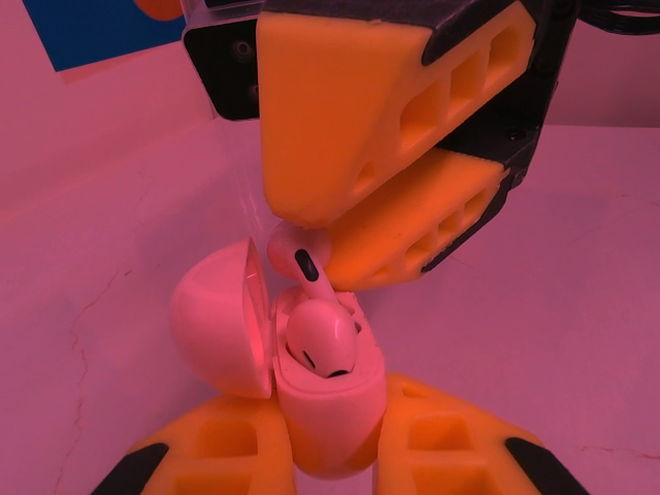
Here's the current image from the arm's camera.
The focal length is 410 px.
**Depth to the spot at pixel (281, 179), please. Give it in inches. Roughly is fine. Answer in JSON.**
{"answer_in": 3}

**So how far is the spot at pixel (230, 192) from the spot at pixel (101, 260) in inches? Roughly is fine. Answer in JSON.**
{"answer_in": 6}

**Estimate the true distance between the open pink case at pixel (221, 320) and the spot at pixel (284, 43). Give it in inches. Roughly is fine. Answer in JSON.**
{"answer_in": 2}

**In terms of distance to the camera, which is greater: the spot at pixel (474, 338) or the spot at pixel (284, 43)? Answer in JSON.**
{"answer": "spot at pixel (474, 338)"}

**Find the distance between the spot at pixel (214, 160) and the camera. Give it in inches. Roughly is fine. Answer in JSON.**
{"answer_in": 21}

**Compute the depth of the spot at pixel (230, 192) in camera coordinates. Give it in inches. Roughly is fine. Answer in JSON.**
{"answer_in": 18}

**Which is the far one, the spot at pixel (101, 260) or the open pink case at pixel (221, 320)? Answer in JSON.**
{"answer": "spot at pixel (101, 260)"}

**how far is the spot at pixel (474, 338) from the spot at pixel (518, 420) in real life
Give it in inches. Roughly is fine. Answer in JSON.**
{"answer_in": 2}

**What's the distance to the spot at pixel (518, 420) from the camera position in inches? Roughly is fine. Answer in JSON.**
{"answer_in": 8}

